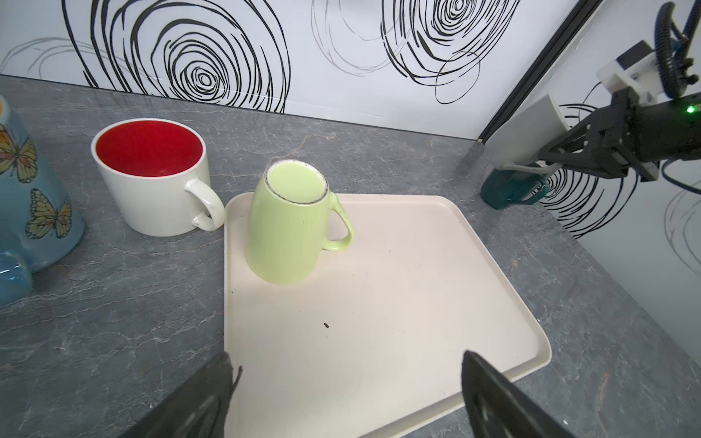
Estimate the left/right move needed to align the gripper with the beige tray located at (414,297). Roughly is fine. 0.08 meters right.
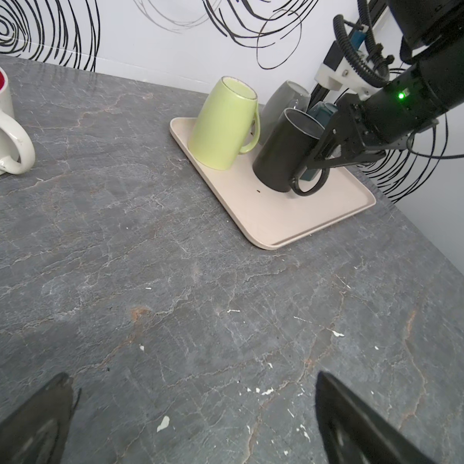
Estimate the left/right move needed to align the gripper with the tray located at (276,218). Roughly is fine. 0.12 meters right.
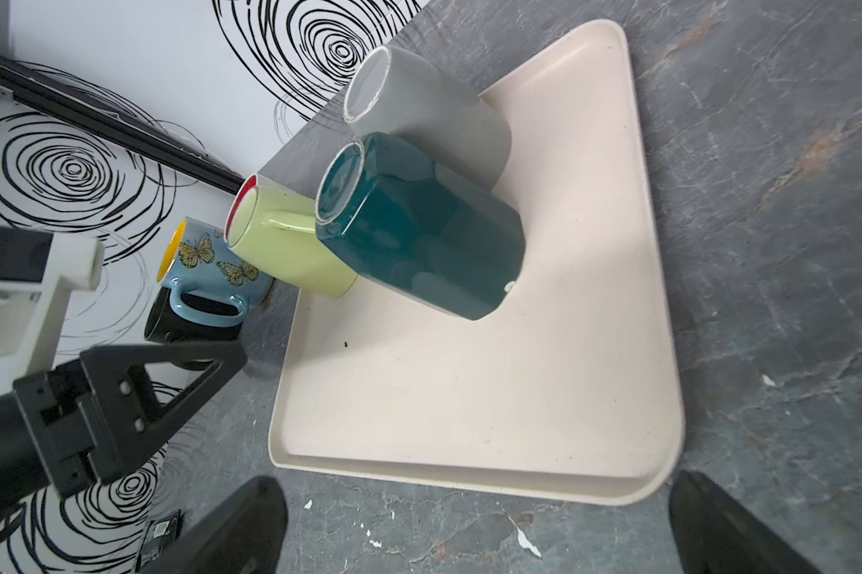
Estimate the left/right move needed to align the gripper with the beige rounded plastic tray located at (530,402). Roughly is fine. 0.03 meters right.
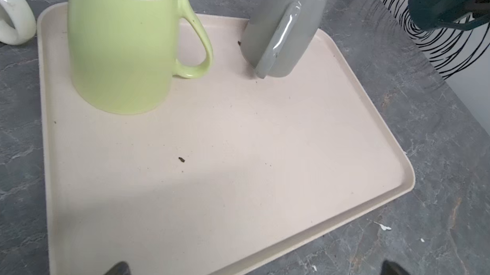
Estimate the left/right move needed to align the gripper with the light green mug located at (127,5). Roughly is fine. 0.08 meters left.
